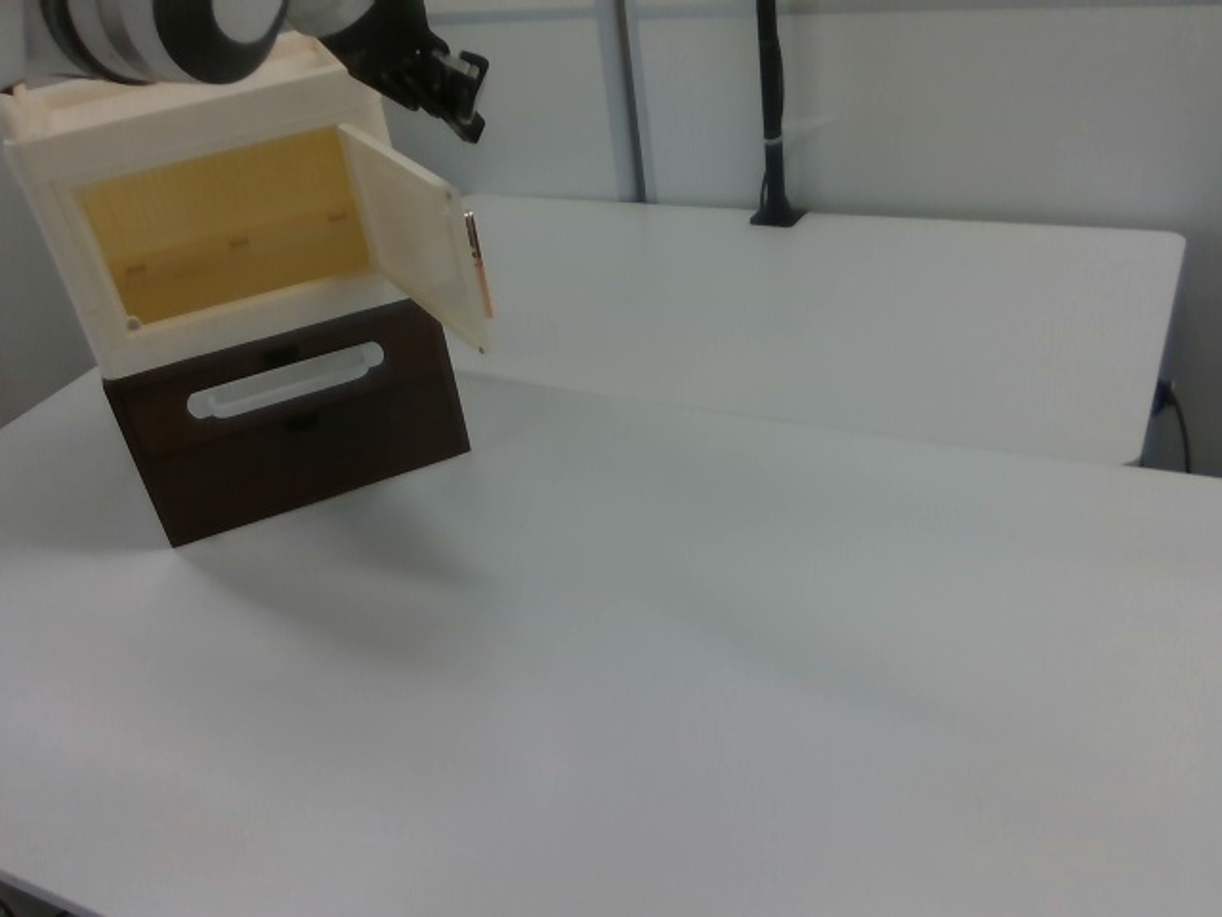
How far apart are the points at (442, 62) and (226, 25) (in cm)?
20.9
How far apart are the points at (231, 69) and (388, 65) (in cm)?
15.9
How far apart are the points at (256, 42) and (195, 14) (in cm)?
4.1
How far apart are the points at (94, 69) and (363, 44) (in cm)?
17.7
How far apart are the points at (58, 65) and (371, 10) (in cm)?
20.4
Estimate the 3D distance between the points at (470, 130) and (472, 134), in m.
0.004
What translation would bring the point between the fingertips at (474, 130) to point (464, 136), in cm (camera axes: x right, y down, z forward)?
-0.7, 0.7, -0.7
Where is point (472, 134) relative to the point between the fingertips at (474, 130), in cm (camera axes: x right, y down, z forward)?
0.0, 0.6, -1.1
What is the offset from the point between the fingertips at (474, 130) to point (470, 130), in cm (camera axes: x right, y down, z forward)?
-0.1, 0.4, -1.4
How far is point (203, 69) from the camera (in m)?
0.677
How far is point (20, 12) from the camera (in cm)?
68.9
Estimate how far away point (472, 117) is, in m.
0.928
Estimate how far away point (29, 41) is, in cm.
69.6
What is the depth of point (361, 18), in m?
0.794
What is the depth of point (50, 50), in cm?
70.7
